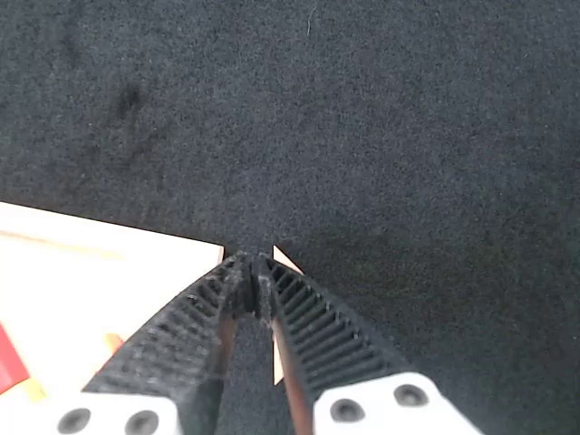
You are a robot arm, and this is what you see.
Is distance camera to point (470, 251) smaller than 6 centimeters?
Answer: No
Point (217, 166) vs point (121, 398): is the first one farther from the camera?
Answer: Yes
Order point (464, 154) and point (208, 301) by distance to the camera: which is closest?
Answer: Point (208, 301)
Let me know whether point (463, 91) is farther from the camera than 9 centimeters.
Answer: Yes
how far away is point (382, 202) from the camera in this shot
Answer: 15.6 centimeters
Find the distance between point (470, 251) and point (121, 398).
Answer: 12.7 centimeters
